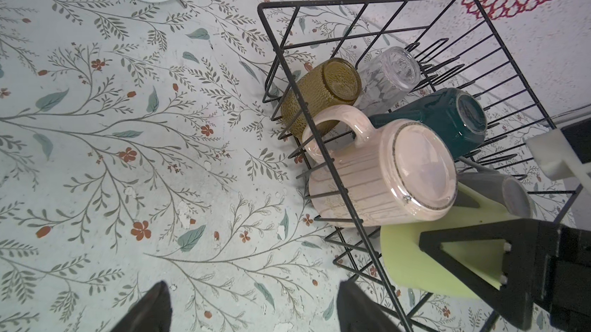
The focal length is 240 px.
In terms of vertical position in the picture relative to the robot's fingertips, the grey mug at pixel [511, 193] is further up.
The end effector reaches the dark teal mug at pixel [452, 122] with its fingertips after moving 7.6 inches right, 0.5 inches up and 6.5 inches forward.
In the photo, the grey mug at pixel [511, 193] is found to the right of the gripper.
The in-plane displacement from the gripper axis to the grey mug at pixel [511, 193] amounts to 10.3 inches right and 2.0 inches down.
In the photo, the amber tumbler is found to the right of the gripper.
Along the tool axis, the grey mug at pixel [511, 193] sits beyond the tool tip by 5.6 inches.
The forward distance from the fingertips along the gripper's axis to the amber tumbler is 6.8 inches.
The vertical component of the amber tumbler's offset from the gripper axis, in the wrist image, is 1.4 inches up.
